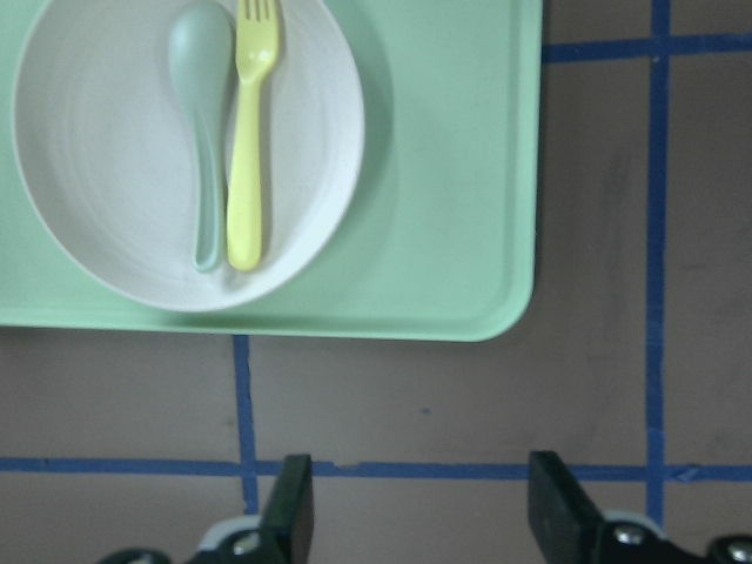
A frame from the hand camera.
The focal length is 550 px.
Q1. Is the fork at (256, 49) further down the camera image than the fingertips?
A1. No

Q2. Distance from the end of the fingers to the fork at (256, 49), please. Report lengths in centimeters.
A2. 24.6 centimeters

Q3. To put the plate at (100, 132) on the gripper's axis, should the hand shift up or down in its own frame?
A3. Up

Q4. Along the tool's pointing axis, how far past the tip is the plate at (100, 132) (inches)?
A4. 6.7 inches

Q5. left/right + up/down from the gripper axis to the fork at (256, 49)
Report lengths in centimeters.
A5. 8.0 centimeters to the left and 17.1 centimeters up

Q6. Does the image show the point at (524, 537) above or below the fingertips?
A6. Below

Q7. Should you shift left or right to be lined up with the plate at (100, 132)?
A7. Left

